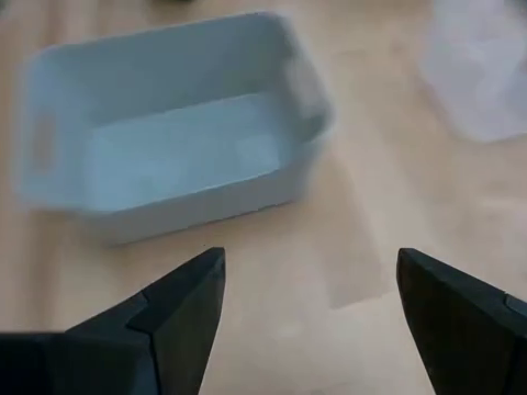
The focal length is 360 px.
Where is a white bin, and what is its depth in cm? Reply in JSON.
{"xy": [177, 114], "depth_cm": 33.0}
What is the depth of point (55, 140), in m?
0.261
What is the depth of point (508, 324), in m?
0.061
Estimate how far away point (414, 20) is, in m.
0.405
